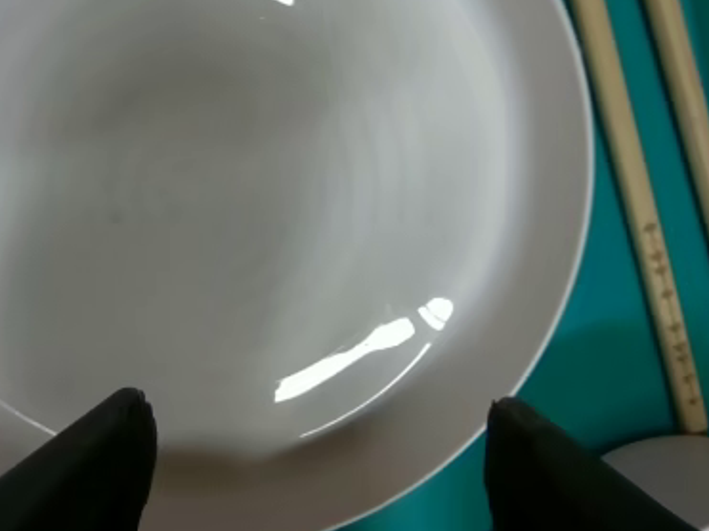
To push the chopstick at pixel <667, 20> away from the gripper, which side of it should your hand go on, left or right, as seen from the camera?
A: left B: right
A
If a marble started at the chopstick at pixel <667, 20> and rolled straight toward the left edge of the photo, would it cross the photo's centre line?
A: yes B: no
A
